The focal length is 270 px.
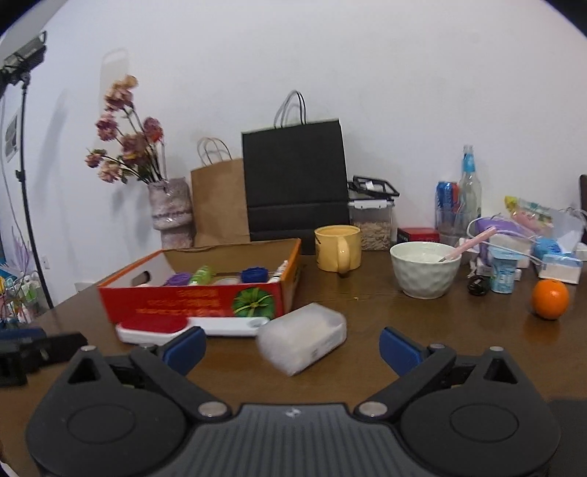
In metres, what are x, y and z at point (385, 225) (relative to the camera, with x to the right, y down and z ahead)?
(0.217, -0.096, 0.630)

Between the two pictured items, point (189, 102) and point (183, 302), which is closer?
point (183, 302)

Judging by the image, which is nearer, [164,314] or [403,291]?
[164,314]

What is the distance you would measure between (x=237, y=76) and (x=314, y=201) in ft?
1.551

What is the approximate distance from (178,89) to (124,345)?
0.813m

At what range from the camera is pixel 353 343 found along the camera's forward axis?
0.312m

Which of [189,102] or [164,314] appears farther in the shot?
[189,102]

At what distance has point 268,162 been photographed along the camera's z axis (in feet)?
2.095

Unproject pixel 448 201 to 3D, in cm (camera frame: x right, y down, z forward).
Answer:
(39.6, -16.2, 61.0)

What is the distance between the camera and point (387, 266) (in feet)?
1.781

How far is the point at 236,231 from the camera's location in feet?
2.425

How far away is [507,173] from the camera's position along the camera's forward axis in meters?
0.577

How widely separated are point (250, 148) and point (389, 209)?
374 millimetres

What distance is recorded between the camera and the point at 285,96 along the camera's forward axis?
66.4 cm

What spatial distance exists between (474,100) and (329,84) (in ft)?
1.378

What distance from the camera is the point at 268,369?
0.927ft

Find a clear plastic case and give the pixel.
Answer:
[303,339]

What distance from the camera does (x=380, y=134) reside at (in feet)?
2.122
